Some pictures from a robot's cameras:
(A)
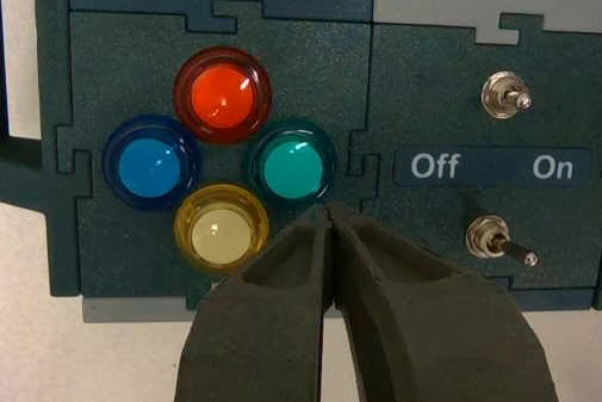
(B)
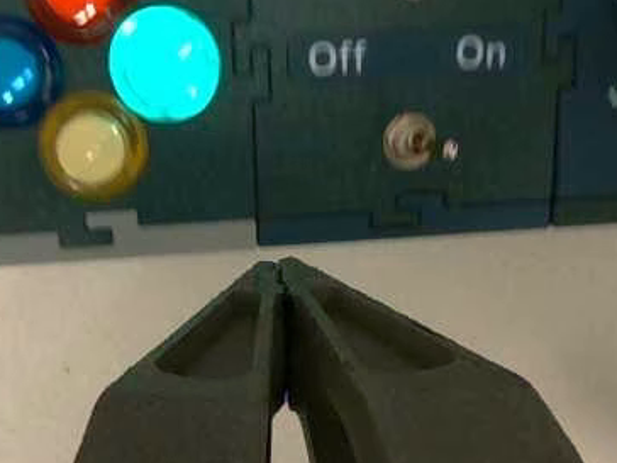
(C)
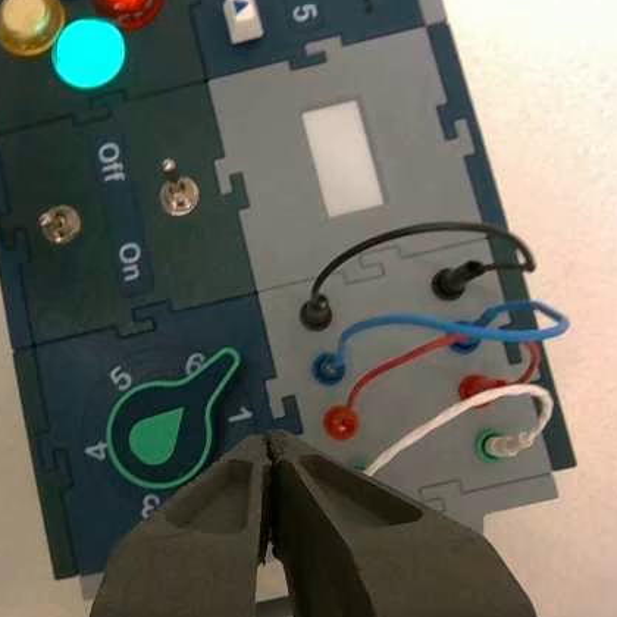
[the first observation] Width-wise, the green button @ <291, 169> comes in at 0.028 m.
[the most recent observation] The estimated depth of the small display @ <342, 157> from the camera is 0.270 m.
